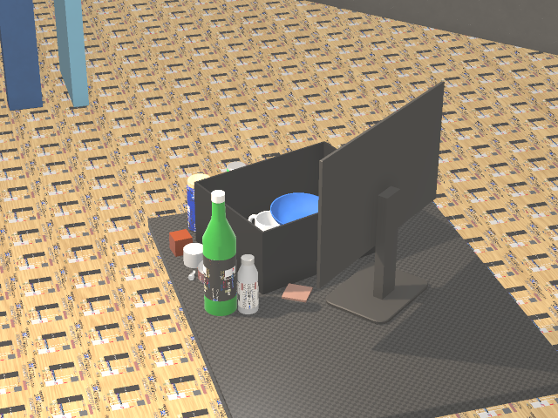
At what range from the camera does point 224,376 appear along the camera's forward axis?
2695mm

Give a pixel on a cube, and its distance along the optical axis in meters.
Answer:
[179,241], 3.102 meters

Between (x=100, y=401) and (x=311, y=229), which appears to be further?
(x=100, y=401)

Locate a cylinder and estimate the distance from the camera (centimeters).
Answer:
(193, 254), 305.1 centimeters

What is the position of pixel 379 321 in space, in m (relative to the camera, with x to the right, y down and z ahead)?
(0.229, 0.256, 2.861)

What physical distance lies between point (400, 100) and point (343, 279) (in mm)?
2854

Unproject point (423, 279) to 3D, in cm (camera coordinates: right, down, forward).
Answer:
(34.5, 17.0, 301.2)

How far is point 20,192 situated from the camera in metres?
5.000

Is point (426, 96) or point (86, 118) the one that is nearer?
point (426, 96)

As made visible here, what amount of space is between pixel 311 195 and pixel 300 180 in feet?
0.598

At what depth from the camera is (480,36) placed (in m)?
6.438

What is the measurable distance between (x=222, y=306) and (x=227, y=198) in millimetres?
389

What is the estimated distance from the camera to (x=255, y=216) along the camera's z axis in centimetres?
313.6

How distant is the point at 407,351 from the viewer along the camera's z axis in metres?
2.777

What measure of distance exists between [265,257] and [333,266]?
234 millimetres

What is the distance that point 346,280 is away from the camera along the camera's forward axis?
3.007 m

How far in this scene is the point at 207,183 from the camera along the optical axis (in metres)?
3.122

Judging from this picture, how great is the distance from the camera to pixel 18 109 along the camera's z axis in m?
5.670

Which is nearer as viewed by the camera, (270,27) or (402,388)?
(402,388)
